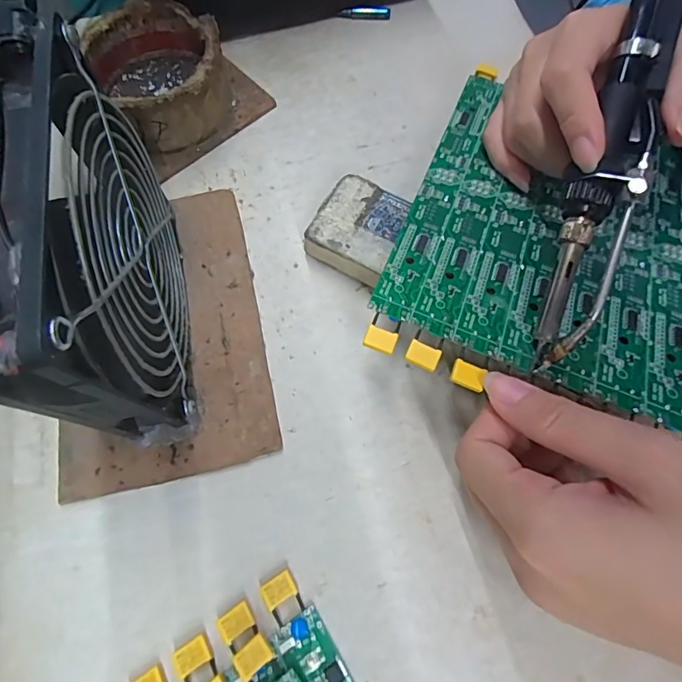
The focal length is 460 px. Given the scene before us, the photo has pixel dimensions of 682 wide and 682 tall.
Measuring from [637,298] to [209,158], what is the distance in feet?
0.76

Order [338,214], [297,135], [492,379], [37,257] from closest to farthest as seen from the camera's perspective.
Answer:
[37,257]
[492,379]
[338,214]
[297,135]

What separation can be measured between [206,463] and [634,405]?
6.94 inches

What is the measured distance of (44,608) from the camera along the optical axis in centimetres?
19.8

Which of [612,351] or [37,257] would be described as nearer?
[37,257]

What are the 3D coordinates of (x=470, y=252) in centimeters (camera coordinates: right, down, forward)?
(6.0, -4.2, 21.6)

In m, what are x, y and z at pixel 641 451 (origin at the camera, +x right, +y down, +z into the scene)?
(0.089, 0.031, 0.149)

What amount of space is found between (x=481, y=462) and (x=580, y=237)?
98 mm

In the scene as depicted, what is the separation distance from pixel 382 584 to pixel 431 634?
24 mm

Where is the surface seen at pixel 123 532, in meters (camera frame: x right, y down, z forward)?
(-0.092, 0.079, 0.206)

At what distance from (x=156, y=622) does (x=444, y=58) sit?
0.33 metres

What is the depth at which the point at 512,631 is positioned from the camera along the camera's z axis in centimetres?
19.9

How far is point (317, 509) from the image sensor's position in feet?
0.68

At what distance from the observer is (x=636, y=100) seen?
186 millimetres

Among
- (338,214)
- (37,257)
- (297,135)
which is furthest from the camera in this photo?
(297,135)

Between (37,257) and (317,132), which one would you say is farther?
(317,132)

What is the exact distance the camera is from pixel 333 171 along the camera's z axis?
25.8 centimetres

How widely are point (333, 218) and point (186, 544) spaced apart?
0.16 metres

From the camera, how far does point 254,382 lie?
0.22 m

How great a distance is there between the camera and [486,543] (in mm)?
207

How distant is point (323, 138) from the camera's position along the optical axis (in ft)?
0.86

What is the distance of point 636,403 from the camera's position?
190 mm
